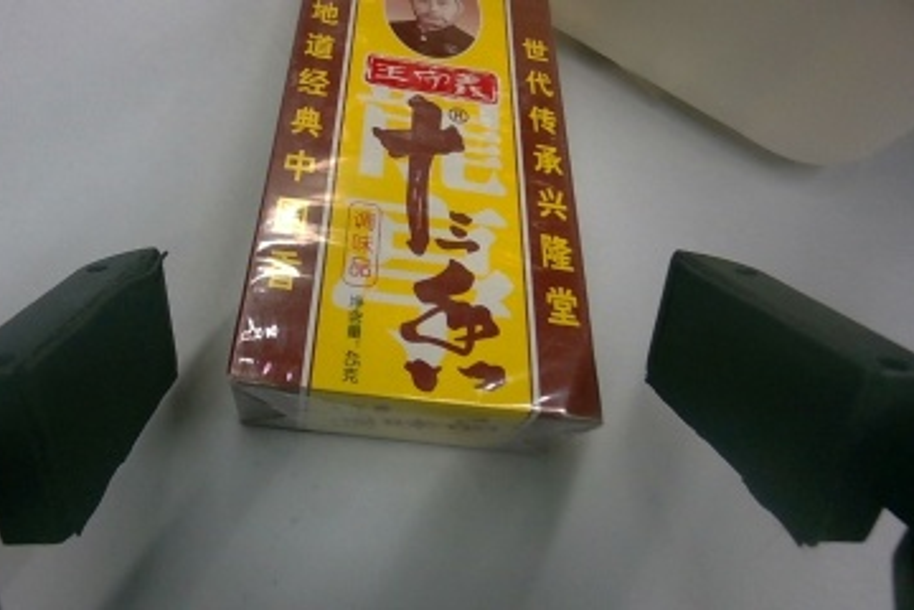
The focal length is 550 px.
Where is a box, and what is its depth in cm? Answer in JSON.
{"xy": [412, 339], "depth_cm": 8.8}
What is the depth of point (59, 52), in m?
0.135
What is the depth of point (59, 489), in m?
0.062
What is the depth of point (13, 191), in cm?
11.5
